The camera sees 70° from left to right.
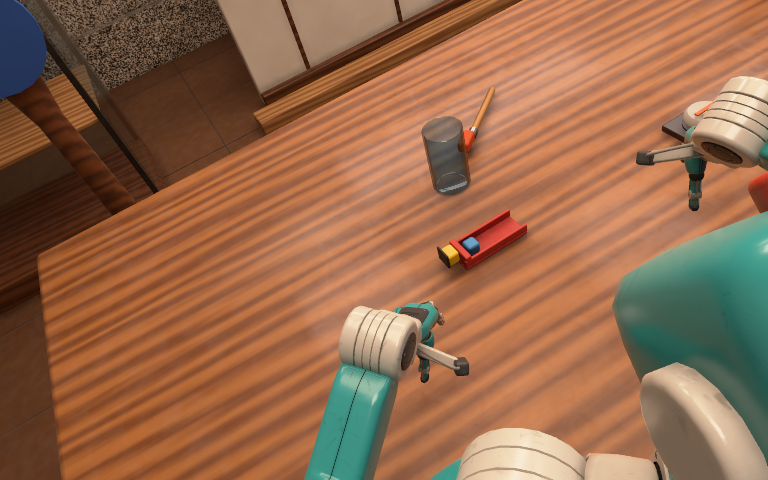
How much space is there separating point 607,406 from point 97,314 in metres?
1.00

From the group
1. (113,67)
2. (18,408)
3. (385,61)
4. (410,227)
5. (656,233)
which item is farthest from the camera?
(113,67)

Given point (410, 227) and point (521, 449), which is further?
point (410, 227)

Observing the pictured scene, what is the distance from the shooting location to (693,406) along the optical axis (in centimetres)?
15.0

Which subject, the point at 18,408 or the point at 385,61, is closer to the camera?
the point at 18,408

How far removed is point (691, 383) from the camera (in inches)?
6.14

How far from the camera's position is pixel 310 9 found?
2.81 m

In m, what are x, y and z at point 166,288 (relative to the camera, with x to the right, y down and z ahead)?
(-0.459, 0.102, 1.156)

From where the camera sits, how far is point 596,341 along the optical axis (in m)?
0.86

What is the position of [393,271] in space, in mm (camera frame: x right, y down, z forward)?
(18, 60, 1047)

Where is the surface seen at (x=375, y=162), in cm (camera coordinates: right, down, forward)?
(-2.0, -18.0, 127.2)

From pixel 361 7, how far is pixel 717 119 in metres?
2.77

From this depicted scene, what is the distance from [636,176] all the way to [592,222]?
0.15 metres

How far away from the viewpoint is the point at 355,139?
4.419ft

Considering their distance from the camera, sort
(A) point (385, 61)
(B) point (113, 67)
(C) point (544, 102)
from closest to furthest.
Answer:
1. (C) point (544, 102)
2. (A) point (385, 61)
3. (B) point (113, 67)

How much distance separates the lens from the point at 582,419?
79.0 cm

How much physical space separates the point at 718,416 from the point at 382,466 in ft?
2.39

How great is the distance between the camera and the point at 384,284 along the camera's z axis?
1032 mm

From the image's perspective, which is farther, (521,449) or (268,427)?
(268,427)

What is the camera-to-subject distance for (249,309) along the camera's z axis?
3.499 feet

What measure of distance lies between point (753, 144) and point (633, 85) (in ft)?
2.90

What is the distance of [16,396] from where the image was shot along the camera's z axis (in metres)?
2.05

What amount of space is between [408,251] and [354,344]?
59.1 centimetres
